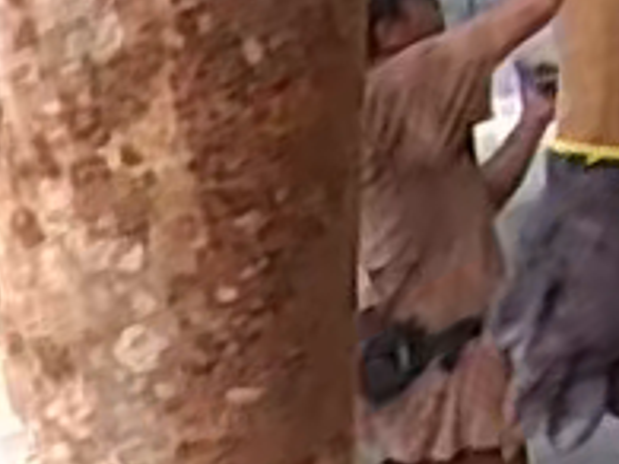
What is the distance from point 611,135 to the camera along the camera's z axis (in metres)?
1.041

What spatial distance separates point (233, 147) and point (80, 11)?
0.074 ft

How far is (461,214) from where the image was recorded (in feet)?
9.331

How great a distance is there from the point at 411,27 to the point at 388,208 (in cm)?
26.6

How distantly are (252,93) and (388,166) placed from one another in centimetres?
261.9

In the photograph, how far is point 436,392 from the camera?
292.2 centimetres

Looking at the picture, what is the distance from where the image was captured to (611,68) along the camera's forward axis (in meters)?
1.043

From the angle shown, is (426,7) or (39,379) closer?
(39,379)

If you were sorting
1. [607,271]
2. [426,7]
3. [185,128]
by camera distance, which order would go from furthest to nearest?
[426,7] → [607,271] → [185,128]

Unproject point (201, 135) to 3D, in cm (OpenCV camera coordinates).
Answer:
(-1.2, -1.1, 21.7)

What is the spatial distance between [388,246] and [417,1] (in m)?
0.371

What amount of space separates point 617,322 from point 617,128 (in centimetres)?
11.3

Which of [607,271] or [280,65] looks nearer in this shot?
[280,65]

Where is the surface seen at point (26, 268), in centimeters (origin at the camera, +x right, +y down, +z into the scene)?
(-3.2, 0.4, 22.5)

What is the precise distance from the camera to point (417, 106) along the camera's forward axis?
109.66 inches

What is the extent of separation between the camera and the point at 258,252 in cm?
22.3

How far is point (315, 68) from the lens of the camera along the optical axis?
0.223 metres

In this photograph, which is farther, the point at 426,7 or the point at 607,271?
the point at 426,7

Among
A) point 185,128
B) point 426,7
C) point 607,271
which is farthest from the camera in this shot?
point 426,7

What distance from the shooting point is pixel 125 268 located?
0.220 m

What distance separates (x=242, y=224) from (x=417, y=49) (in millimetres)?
2580

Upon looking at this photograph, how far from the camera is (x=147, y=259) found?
0.720ft

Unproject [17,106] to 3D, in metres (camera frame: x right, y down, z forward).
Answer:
(-0.033, -0.014, 0.221)
